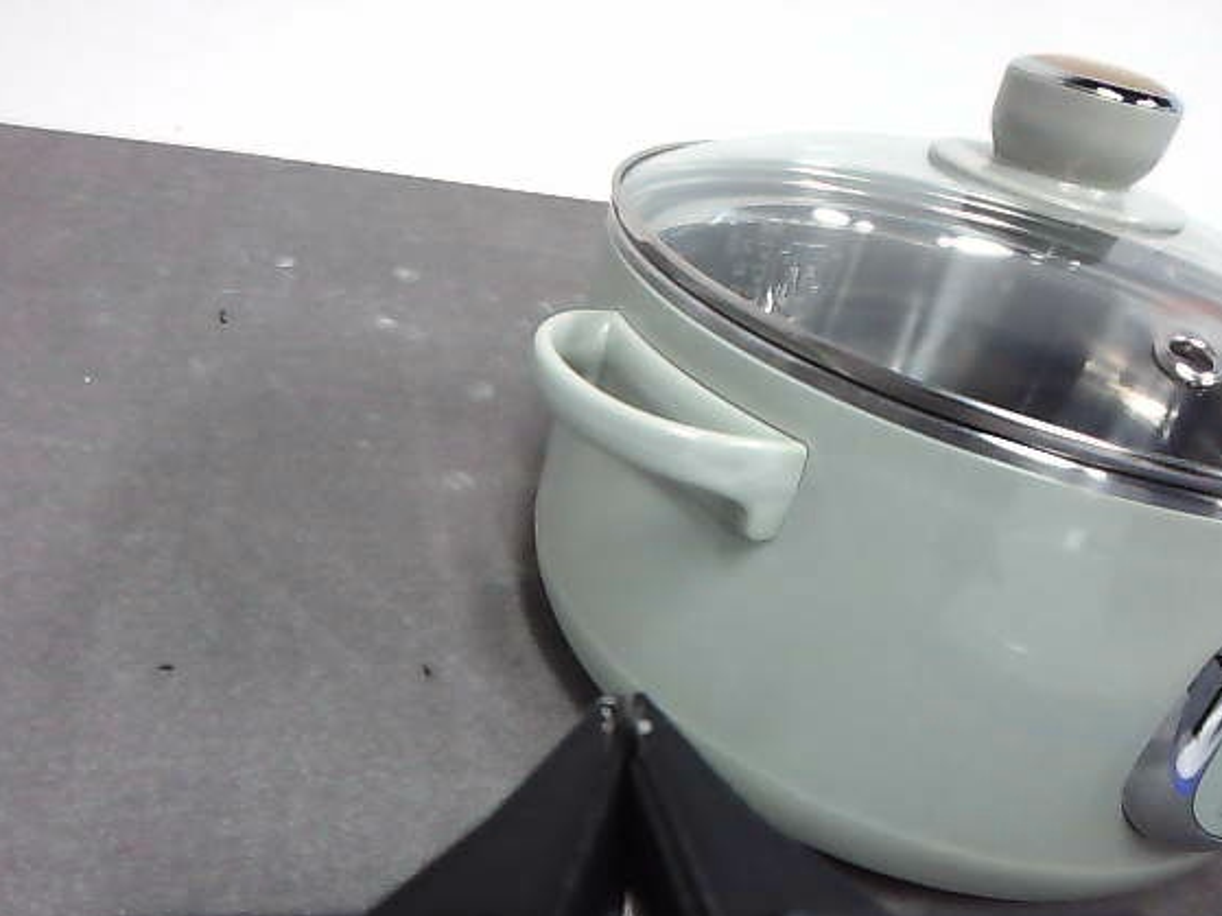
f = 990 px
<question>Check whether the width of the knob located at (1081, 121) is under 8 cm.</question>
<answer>Yes.</answer>
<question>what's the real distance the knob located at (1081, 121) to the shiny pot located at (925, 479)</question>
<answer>I get 119 mm.</answer>
